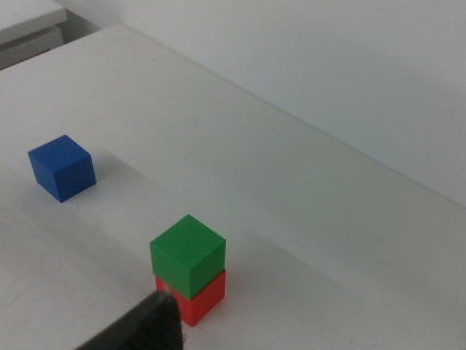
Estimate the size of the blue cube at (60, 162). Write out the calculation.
Physical span ≈ 6.8 cm
Opposite edges: (50, 141), (76, 193)
Apparent span = √((76 - 50)² + (193 - 141)²) = 58 px
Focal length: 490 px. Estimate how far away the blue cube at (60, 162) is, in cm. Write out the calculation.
Distance from the camera = focal length · physical span / apparent span = 490 · 6.8 / 58 = 57.4 cm
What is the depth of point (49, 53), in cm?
81.3
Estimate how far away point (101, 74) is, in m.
0.795
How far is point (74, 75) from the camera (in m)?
0.782
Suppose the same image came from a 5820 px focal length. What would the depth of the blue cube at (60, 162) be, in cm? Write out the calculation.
Distance from the camera = focal length · physical span / apparent span = 5820 · 6.8 / 58 = 682.3 cm
